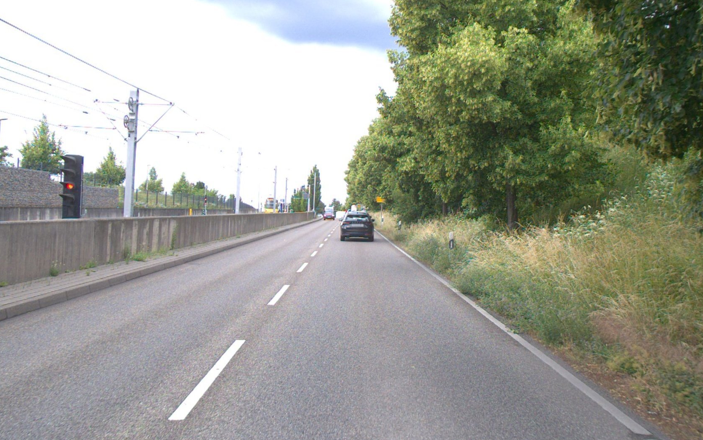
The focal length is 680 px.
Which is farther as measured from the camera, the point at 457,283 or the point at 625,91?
the point at 457,283

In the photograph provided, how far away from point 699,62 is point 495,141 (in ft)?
40.1

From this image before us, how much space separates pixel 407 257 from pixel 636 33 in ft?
60.0

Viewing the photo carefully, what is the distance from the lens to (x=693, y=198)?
6.99 m

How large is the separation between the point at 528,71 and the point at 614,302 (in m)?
10.7

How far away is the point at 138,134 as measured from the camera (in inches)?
1274

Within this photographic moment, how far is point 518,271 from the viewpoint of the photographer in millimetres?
11738

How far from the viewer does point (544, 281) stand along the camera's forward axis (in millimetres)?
10466

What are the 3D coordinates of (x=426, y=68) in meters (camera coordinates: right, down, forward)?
(1.77, -3.40, 15.92)

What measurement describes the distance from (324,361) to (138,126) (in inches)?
1098

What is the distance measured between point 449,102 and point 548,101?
2.83 metres

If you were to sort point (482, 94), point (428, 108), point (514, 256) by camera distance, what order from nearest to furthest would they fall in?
1. point (514, 256)
2. point (482, 94)
3. point (428, 108)

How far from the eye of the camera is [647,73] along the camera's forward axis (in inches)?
201

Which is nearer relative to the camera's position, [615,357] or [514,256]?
[615,357]

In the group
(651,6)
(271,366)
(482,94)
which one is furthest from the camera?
(482,94)

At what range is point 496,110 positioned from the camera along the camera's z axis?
50.4 ft

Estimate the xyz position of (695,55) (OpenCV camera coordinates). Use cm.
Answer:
(269, -122, 522)

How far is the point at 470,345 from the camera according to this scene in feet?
25.8

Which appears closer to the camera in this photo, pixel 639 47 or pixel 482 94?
pixel 639 47

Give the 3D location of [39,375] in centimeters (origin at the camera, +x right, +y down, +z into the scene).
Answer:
(-286, 136, 633)

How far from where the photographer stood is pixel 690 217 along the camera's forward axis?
270 inches

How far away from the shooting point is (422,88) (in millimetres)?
18420

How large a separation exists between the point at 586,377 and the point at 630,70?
277 cm
